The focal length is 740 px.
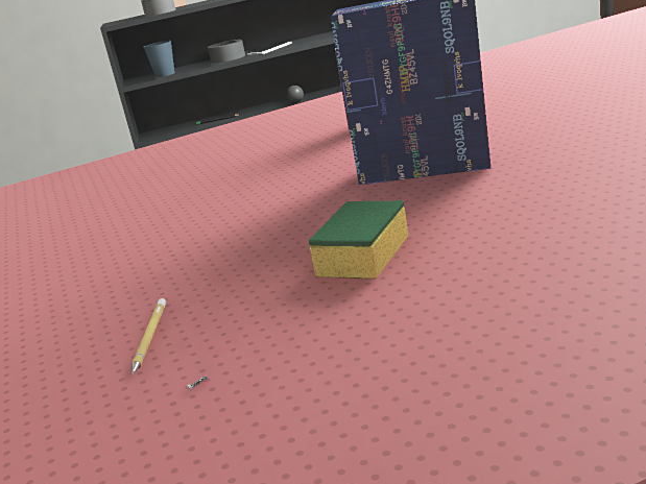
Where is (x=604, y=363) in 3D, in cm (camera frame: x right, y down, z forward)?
(19.1, 8.3, 51.7)

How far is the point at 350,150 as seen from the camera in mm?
1093

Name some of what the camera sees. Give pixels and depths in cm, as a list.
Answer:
- sponge (359, 239): 68.4 cm
- pen (148, 335): 65.4 cm
- box (413, 86): 88.4 cm

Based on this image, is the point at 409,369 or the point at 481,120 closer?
the point at 409,369

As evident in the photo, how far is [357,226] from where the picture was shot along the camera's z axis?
2.338ft

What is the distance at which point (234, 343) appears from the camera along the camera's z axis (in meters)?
0.628

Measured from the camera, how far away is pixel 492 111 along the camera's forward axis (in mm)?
1147

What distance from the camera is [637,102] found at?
3.446 feet

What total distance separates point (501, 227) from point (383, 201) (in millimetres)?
119

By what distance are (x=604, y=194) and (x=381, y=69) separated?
28.7cm

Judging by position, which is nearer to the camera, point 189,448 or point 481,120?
point 189,448

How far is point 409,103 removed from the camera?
893 millimetres

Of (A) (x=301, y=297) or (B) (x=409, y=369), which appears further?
(A) (x=301, y=297)

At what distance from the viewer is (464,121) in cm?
89.3

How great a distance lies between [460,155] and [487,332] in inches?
14.87

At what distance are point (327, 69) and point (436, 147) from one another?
1687 mm

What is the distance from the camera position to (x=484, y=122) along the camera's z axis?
0.890 meters

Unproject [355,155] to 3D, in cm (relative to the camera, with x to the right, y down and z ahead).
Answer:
(4.0, -10.7, 92.9)
